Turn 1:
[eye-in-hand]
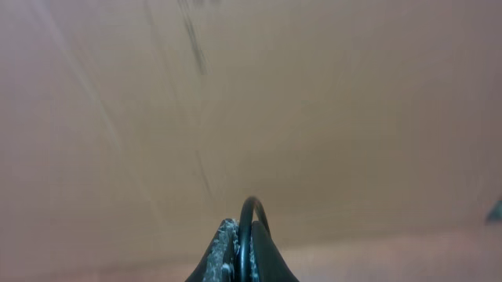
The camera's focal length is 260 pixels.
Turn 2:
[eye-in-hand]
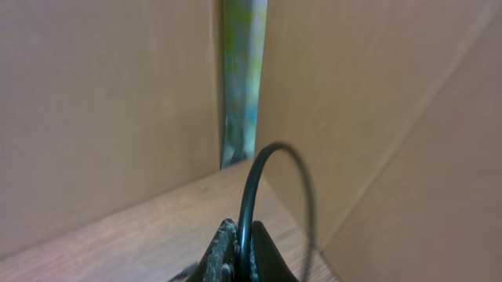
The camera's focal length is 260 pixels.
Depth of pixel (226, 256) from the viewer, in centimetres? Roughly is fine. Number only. 7
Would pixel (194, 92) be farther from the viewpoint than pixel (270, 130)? No
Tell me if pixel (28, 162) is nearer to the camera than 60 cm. Yes
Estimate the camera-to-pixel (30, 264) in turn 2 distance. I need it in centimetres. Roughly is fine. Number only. 38
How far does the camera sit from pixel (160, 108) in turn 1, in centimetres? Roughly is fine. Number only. 44
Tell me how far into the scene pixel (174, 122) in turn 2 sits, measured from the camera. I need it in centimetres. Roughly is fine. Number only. 37
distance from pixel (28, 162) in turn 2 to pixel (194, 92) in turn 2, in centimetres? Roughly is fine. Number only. 21
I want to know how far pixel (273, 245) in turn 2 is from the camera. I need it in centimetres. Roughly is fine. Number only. 7
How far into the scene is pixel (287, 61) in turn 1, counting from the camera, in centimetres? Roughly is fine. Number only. 39
